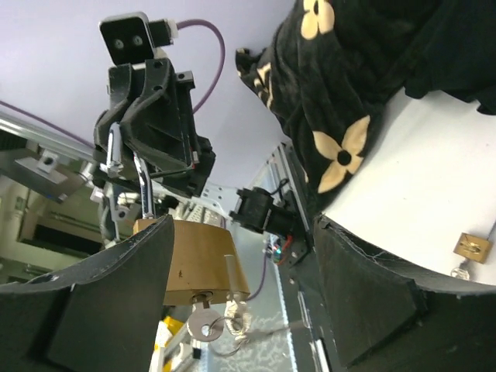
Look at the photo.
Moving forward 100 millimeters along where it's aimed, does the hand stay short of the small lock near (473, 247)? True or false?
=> False.
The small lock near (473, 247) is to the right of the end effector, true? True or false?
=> True.
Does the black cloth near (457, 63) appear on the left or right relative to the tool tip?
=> right
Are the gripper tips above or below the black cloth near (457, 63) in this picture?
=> Below.
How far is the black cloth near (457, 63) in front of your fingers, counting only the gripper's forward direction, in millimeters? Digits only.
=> 266
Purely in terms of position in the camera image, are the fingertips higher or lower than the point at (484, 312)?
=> Higher.
